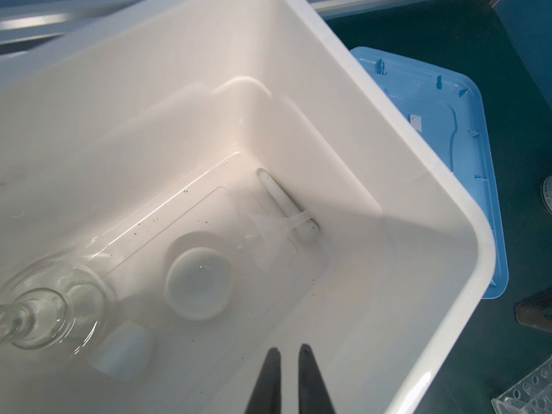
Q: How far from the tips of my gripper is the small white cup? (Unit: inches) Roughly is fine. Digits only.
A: 8
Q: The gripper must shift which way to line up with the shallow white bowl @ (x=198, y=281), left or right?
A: left
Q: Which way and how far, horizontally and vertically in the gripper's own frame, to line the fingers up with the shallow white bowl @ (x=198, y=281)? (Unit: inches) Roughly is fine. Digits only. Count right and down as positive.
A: -3, 3
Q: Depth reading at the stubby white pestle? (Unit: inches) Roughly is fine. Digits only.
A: 12
